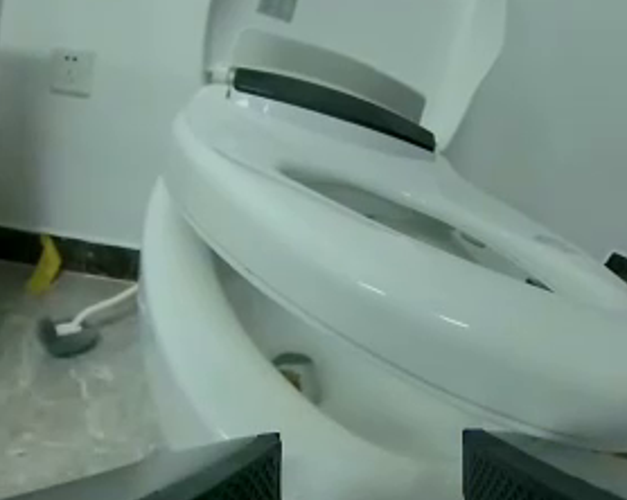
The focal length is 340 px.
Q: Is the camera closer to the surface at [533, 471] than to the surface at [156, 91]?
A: Yes.
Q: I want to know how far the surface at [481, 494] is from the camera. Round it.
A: 3 in.
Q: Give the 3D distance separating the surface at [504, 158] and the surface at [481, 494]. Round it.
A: 33 in.
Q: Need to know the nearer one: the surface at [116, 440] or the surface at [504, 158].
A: The surface at [116, 440].
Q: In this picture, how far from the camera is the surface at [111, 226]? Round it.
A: 28 in.
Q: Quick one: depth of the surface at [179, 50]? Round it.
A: 22 in.
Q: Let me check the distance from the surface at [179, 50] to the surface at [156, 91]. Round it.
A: 3 in.
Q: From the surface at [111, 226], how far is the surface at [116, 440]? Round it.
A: 17 in.
